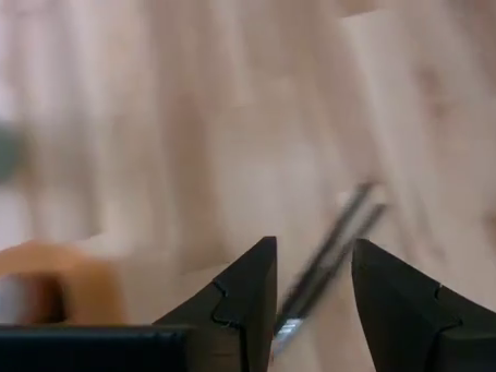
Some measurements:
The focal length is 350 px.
Q: What is the remaining forward travel for the fingers to reach the brushes in millimetres?
A: 131 mm
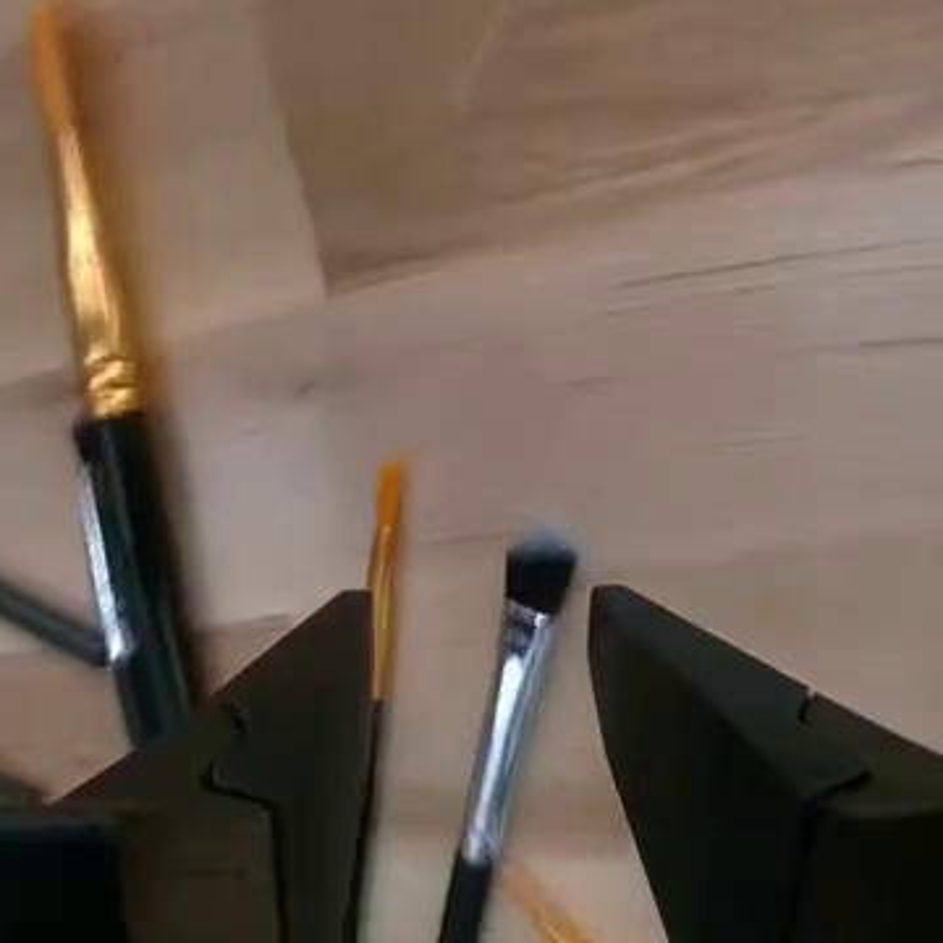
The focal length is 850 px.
Q: What is the remaining forward travel for the fingers to reach the black-bristled brush at (509, 687) in millimetres?
A: 8 mm
